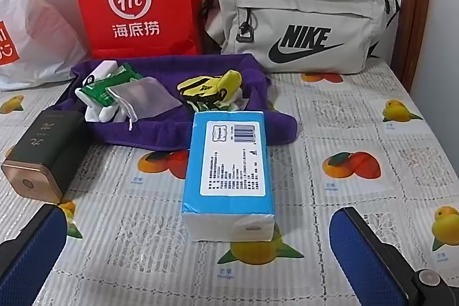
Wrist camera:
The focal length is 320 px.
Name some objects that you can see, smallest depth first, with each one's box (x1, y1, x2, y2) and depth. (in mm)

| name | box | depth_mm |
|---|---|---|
| blue and white box | [181, 111, 275, 242] | 300 |
| dark green box | [1, 109, 91, 204] | 345 |
| purple towel | [56, 55, 297, 151] | 427 |
| green packet | [78, 63, 142, 107] | 471 |
| yellow and black glove | [177, 70, 242, 111] | 483 |

